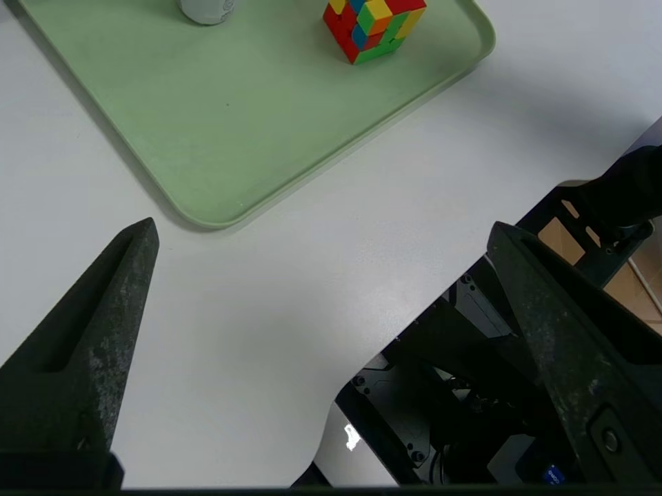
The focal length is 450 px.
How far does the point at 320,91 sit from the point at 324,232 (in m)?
0.13

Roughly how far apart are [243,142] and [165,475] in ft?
0.79

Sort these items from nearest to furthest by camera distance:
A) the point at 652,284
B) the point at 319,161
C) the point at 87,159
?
the point at 87,159
the point at 319,161
the point at 652,284

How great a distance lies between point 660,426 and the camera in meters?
0.07

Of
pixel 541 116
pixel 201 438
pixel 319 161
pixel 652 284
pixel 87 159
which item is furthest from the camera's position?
pixel 652 284

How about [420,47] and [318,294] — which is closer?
[318,294]

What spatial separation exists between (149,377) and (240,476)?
0.09 m

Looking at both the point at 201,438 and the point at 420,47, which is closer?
the point at 201,438

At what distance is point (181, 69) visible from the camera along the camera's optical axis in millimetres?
345

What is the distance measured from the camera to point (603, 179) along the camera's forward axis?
56.8 cm

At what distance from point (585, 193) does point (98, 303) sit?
0.63 m

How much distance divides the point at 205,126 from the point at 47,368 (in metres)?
0.30

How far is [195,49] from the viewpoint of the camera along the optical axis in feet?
1.16

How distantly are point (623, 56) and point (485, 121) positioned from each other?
242 millimetres

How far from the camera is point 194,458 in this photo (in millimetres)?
276

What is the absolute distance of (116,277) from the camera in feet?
0.30

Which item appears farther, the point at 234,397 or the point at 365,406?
the point at 365,406

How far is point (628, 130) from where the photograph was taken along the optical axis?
0.52 metres

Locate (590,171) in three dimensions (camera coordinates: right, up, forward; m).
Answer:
(0.264, 0.079, 0.479)

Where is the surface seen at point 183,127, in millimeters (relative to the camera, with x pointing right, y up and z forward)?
(-114, 92, 333)

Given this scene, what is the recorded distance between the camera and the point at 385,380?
1.535 ft

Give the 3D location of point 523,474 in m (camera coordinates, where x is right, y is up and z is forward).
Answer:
(0.183, -0.217, 0.440)

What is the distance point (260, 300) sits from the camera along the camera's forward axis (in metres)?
0.32
